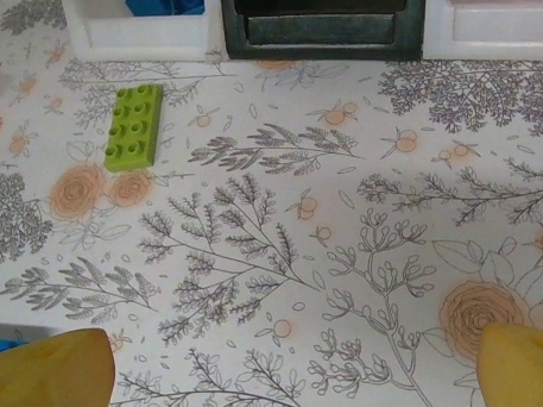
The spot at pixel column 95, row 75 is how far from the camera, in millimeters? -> 364 millimeters
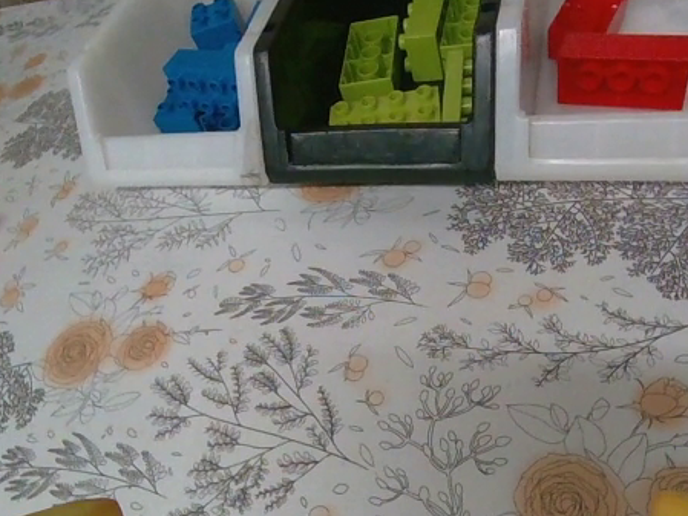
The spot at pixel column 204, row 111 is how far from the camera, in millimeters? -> 378 millimeters
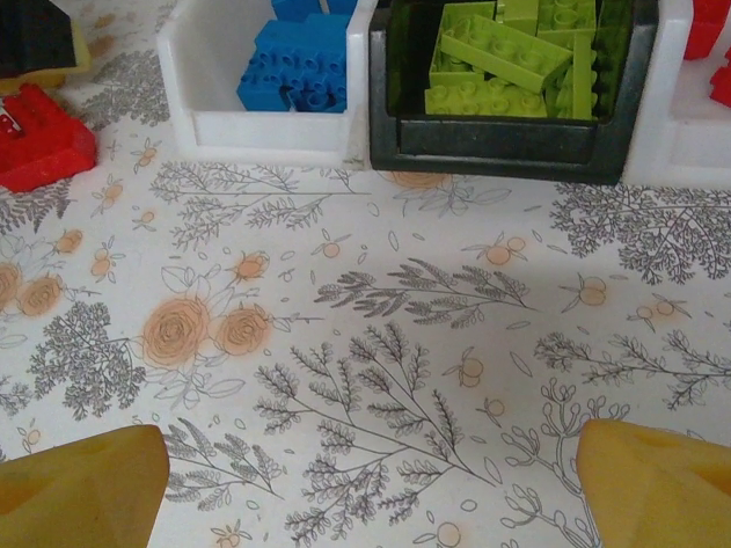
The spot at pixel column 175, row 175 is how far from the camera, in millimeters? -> 308 millimeters
